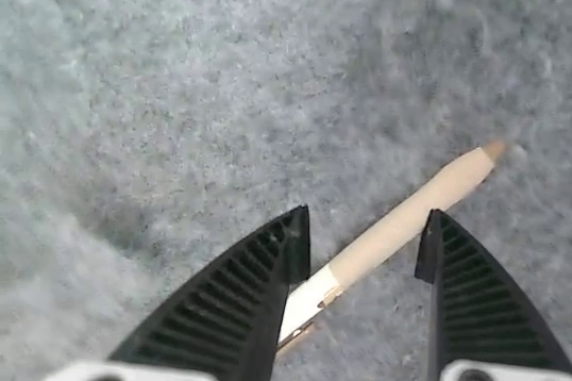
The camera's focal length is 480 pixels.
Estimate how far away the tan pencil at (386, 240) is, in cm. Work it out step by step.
Real size: about 1.1 cm
Endpoints: (373, 225), (395, 251)
Apparent size = sqrt((395 - 373)^2 + (251 - 225)^2) = 34 px
Depth = focal length * real size / apparent size = 480 * 1.1 / 34 = 15.5 cm
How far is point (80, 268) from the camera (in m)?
0.18
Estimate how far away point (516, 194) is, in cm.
15.4
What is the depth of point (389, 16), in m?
0.15
